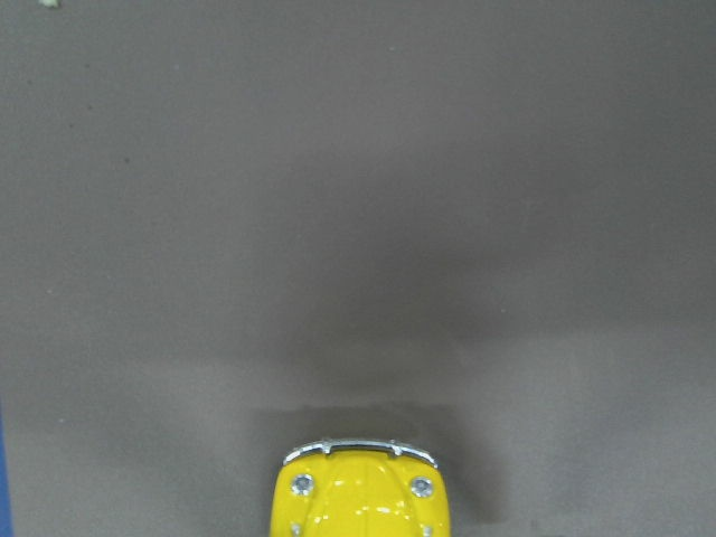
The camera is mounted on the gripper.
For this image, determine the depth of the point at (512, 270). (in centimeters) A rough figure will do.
16 centimeters, roughly.
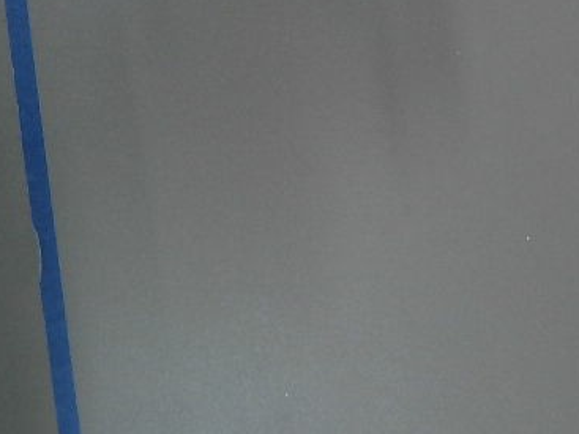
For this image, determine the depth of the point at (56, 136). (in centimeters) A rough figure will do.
34 centimeters, roughly.
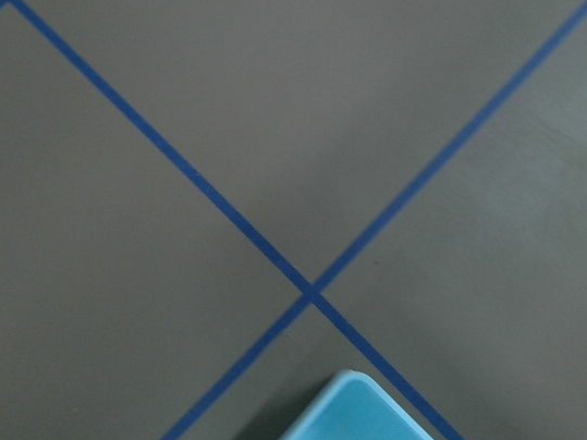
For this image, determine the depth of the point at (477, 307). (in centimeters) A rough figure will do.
42 centimeters, roughly.
